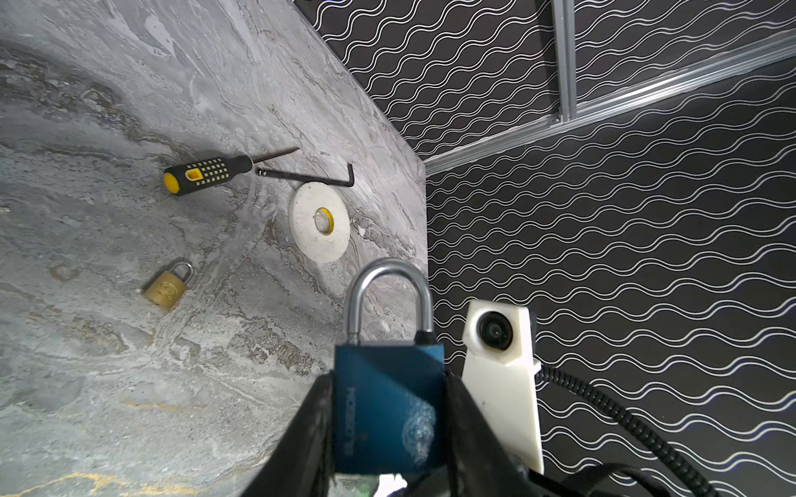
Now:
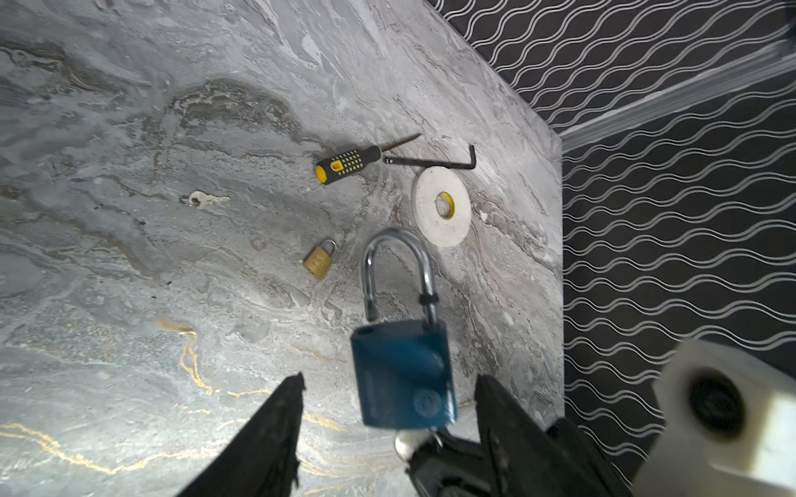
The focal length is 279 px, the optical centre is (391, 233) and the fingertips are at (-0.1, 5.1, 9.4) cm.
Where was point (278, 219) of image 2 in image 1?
[102, 238]
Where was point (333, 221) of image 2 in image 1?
[188, 239]
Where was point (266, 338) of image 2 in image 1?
[76, 401]
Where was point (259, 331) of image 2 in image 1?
[63, 394]
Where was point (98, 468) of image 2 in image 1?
out of view
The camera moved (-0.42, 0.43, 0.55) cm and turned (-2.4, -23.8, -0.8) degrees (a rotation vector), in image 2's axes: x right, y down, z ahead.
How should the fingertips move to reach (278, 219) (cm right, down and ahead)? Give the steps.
Same point in image 1: (102, 238)
Lens distortion: small
With the camera's turn undone = (102, 238) rotated by (2.4, 23.8, 0.8) degrees = (277, 224)
Shift in y = 224 - 219 = 5 px, too small to triangulate
Depth ≈ 29.4 cm
Right of the camera ≈ -11.8 cm
Down from the camera ≈ -1.3 cm
From the fingertips = (right, down, depth) - fingertips = (-11.8, -1.3, 29.4) - (-0.1, 5.1, 9.4) = (-11.7, -6.4, 20.0) cm
Between the fingers? no
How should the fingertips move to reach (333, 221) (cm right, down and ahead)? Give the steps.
Same point in image 1: (188, 239)
Lens distortion: small
With the camera's turn undone = (188, 239) rotated by (2.4, 23.8, 0.8) degrees = (330, 226)
Shift in y = 226 - 221 = 5 px, too small to triangulate
Depth ≈ 32.9 cm
Right of the camera = (x - centre x) · depth / focal length = (333 - 391) · 32.9 / 279 = -6.8 cm
Down from the camera = (y - centre y) · depth / focal length = (221 - 233) · 32.9 / 279 = -1.4 cm
From the fingertips = (right, down, depth) - fingertips = (-6.8, -1.4, 32.9) - (-0.1, 5.1, 9.4) = (-6.7, -6.5, 23.5) cm
Between the fingers? no
